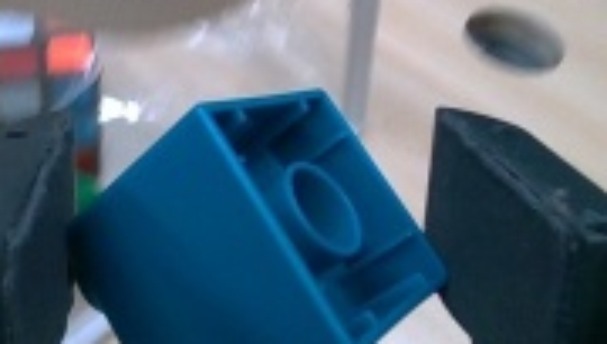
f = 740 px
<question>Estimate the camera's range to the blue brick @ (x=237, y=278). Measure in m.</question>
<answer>0.072 m.</answer>
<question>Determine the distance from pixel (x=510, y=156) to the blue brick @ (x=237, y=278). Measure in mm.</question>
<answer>34 mm.</answer>
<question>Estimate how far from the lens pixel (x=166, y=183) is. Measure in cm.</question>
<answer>7.4 cm.</answer>
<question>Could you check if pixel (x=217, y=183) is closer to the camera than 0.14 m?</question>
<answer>Yes.</answer>
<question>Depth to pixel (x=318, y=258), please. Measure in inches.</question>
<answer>3.0 in.</answer>
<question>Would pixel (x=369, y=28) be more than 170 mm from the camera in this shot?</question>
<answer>Yes.</answer>
